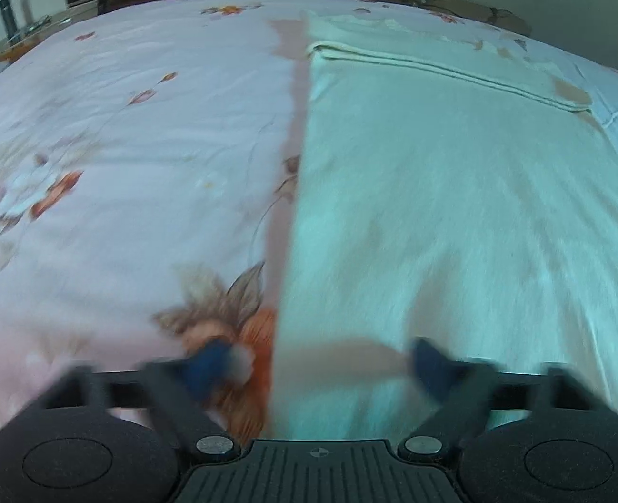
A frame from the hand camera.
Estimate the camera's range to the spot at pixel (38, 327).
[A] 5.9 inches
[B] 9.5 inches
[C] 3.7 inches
[A]
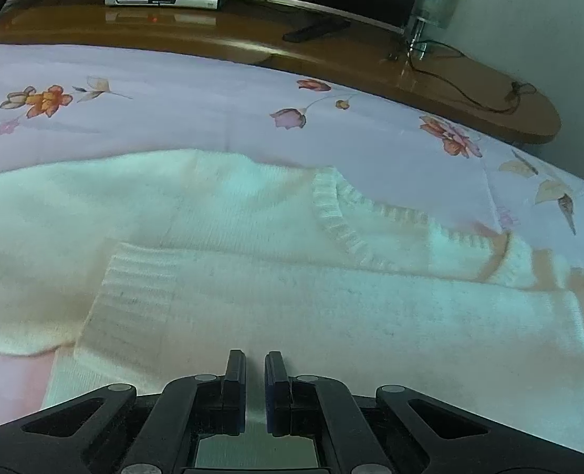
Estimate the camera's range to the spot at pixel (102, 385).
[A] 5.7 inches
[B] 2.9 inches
[A]
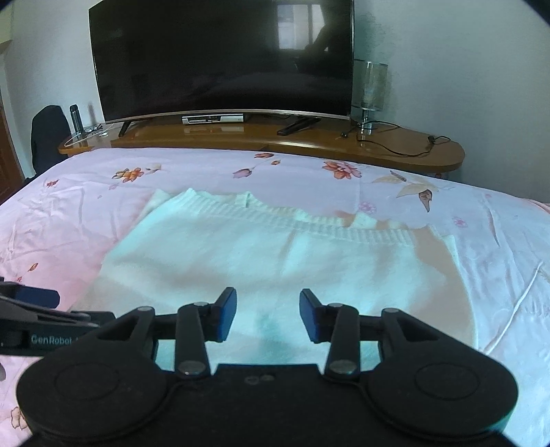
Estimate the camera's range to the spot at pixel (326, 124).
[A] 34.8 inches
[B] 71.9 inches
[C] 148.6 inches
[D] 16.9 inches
[A]
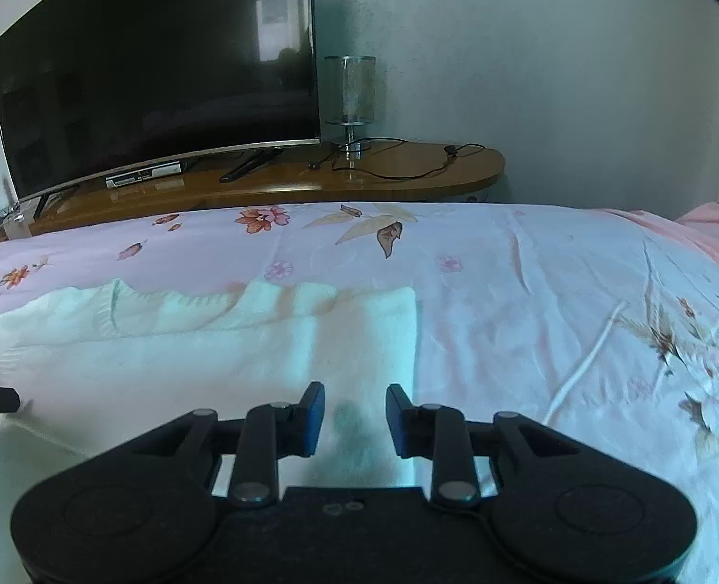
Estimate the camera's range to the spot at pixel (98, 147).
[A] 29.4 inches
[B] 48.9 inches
[A]
